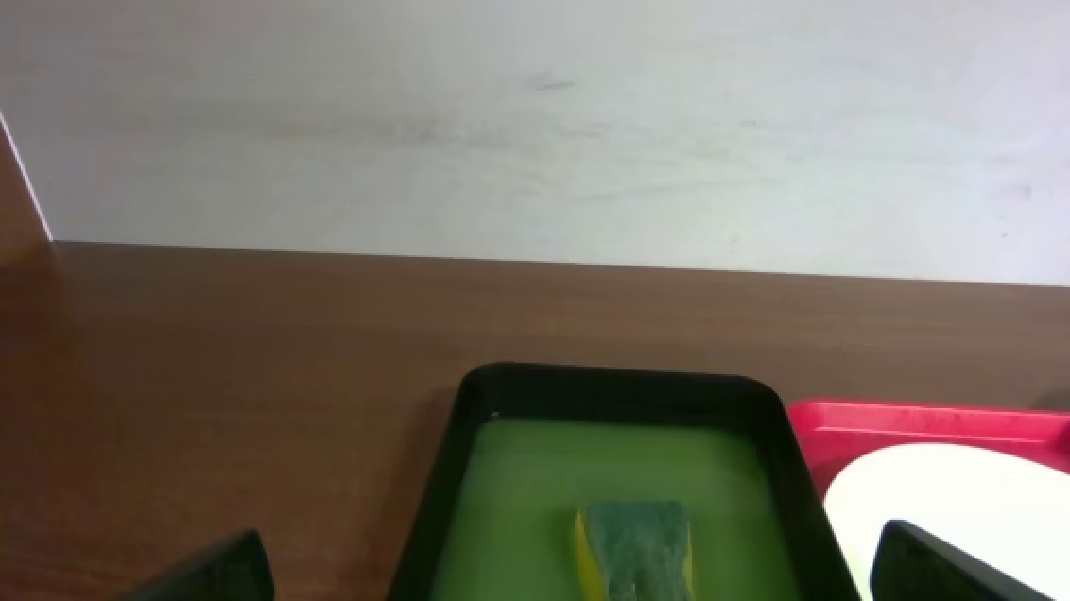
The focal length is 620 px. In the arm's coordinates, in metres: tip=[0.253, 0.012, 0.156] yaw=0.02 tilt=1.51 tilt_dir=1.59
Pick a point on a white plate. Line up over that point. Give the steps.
White plate: pixel (1000, 520)
Where the gripper would land: below the image
Offset right in the image ≈ 0.238 m
Offset up in the image ≈ 0.173 m
Image right, in the arm's axes = (cos(yaw), sin(yaw)) = (cos(0.02), sin(0.02)) = (1.000, 0.020)
Image up, in the arm's axes = (-sin(yaw), cos(yaw)) = (-0.020, 1.000)
Move = offset right * image right + offset up * image up = 0.238 * (1.000, 0.020) + 0.173 * (-0.020, 1.000) = (0.235, 0.178) m
Target = tip + move = (0.253, 0.012) + (0.235, 0.178) = (0.488, 0.190) m
Length of the move = sqrt(0.235^2 + 0.178^2) = 0.295 m
Lined up before moving (within 0.02 m)? 0.295 >= 0.02, so no
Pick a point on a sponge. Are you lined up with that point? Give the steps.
Sponge: pixel (636, 577)
Where the gripper would land: below the image
Offset right in the image ≈ 0.032 m
Offset up in the image ≈ 0.111 m
Image right, in the arm's axes = (cos(yaw), sin(yaw)) = (cos(0.02), sin(0.02)) = (1.000, 0.020)
Image up, in the arm's axes = (-sin(yaw), cos(yaw)) = (-0.020, 1.000)
Move = offset right * image right + offset up * image up = 0.032 * (1.000, 0.020) + 0.111 * (-0.020, 1.000) = (0.030, 0.112) m
Target = tip + move = (0.253, 0.012) + (0.030, 0.112) = (0.283, 0.124) m
Length of the move = sqrt(0.030^2 + 0.112^2) = 0.116 m
Lined up (within 0.02 m)? 0.116 >= 0.02, so no
